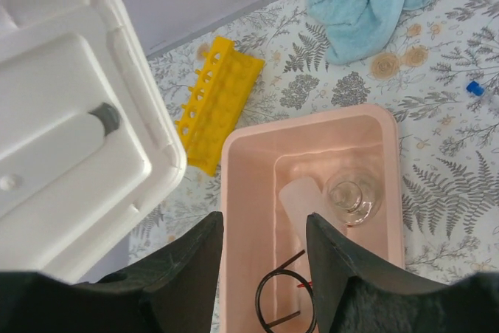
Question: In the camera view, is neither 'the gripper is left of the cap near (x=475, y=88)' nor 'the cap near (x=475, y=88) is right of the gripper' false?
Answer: yes

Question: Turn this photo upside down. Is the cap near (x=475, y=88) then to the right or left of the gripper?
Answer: left

